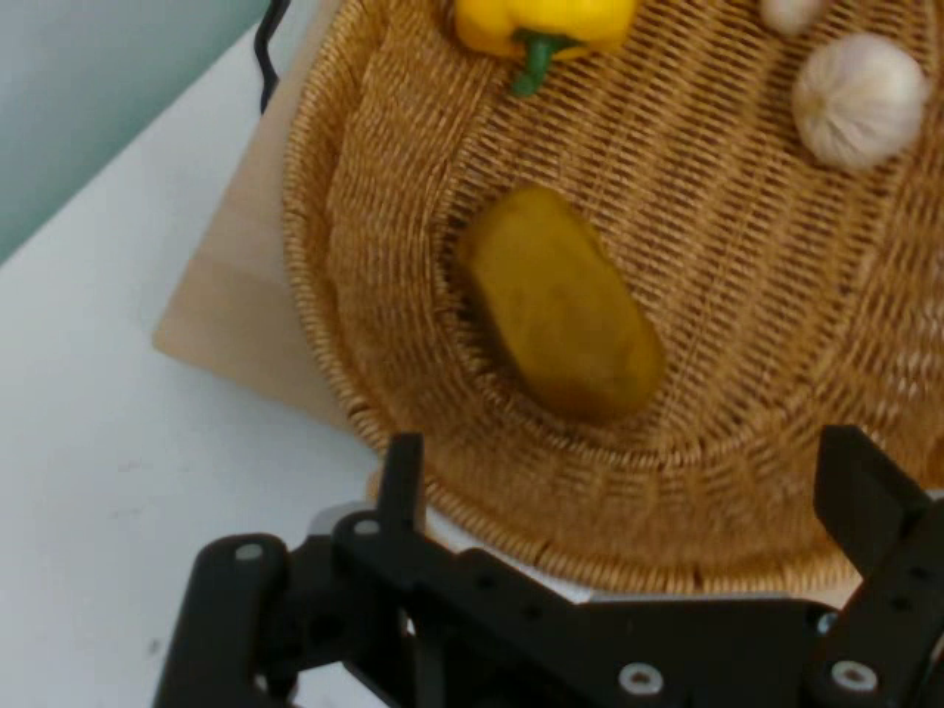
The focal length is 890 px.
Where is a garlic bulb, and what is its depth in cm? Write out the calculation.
Pixel: (860, 101)
Endpoints: (838, 38), (883, 162)
Span in the image = √((883 − 838)² + (162 − 38)²) = 132 px
Physical span ≈ 5.0 cm
Depth = focal length × physical span ÷ span in the image = 890 × 5.0 ÷ 132 = 33.7 cm
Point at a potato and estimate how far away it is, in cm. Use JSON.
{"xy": [568, 311], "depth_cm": 31.6}
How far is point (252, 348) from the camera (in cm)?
37.2
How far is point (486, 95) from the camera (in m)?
0.378
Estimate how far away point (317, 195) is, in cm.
31.2
